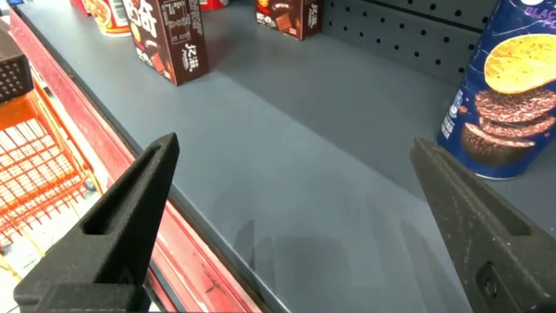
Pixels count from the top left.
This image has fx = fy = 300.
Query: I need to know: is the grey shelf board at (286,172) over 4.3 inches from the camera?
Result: Yes
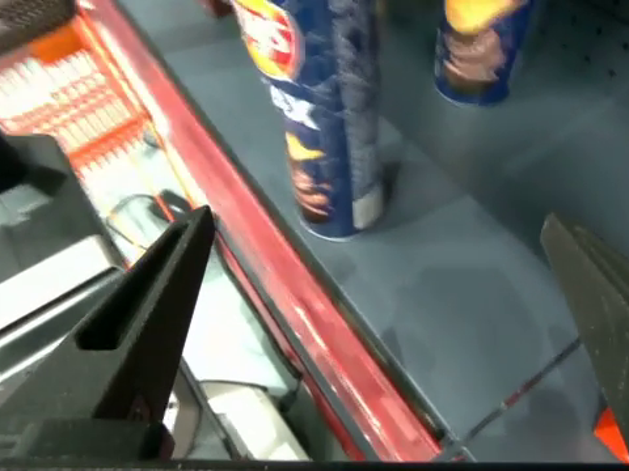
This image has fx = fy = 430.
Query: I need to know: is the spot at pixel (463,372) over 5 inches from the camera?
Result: Yes
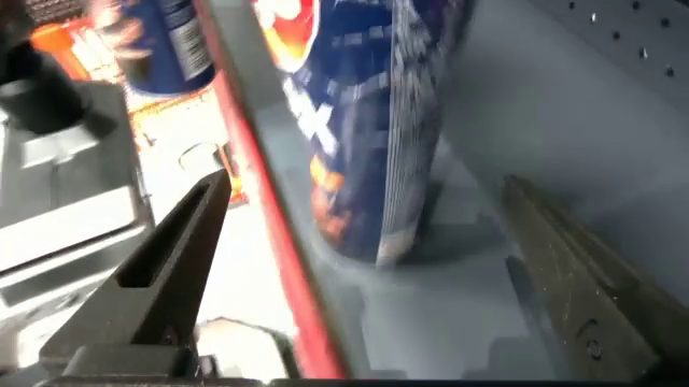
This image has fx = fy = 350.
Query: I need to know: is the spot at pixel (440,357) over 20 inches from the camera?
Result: No
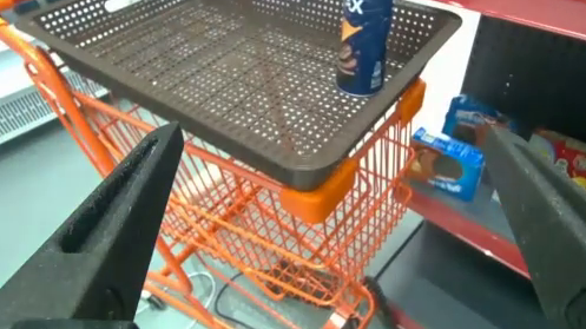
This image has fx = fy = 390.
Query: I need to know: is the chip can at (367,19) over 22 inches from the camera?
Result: No
